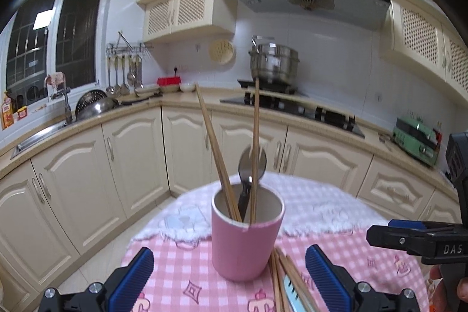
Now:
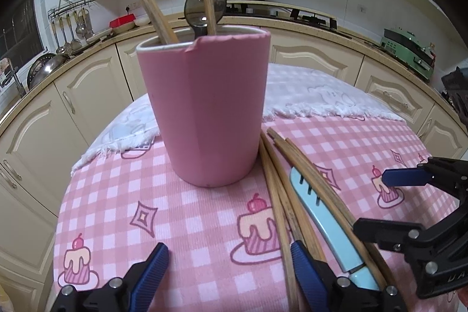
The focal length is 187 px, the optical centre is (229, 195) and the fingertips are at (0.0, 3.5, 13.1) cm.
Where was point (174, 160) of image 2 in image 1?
[216, 262]
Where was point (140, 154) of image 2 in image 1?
[191, 248]
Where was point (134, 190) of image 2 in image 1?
[186, 272]
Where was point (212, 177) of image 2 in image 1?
[237, 277]
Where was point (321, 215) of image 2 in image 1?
[296, 305]
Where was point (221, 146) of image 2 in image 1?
[247, 265]
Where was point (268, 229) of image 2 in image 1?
[264, 309]
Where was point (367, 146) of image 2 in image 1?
[345, 257]
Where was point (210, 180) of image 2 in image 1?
[236, 278]
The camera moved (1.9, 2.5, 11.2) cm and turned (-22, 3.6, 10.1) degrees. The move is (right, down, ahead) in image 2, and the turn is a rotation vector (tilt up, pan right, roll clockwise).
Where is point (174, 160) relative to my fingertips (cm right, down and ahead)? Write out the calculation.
Same point in image 1: (216, 262)
Lens distortion: too large to triangulate
Depth by eye ≈ 13.7 cm
Right of the camera ≈ -4.2 cm
Down from the camera ≈ -2.7 cm
Offset = (right, down, depth) - fingertips = (-4.2, -2.7, 13.7) - (0.0, 3.5, 13.1) = (-4.2, -6.2, 0.6) cm
Between the fingers? no
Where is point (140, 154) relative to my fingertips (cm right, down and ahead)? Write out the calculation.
Same point in image 1: (191, 248)
Lens distortion: too large to triangulate
Depth by eye ≈ 17.3 cm
Right of the camera ≈ -9.1 cm
Down from the camera ≈ -4.2 cm
Offset = (right, down, depth) - fingertips = (-9.1, -4.2, 17.3) - (0.0, 3.5, 13.1) = (-9.1, -7.7, 4.2) cm
Between the fingers? no
